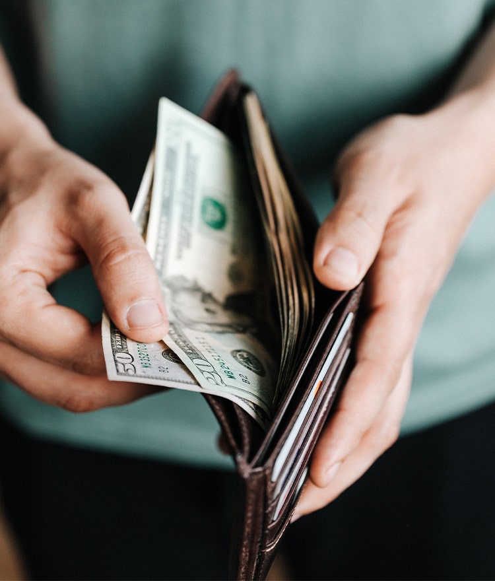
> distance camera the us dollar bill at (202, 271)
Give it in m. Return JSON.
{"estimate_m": 0.342}
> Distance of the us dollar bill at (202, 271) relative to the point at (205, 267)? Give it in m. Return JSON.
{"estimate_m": 0.002}
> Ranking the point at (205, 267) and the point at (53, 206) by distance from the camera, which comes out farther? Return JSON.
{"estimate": "point at (205, 267)"}
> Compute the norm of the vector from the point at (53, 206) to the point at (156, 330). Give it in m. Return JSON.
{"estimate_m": 0.067}
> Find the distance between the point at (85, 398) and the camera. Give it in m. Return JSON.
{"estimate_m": 0.296}
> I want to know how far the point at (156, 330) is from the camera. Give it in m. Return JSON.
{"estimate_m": 0.263}
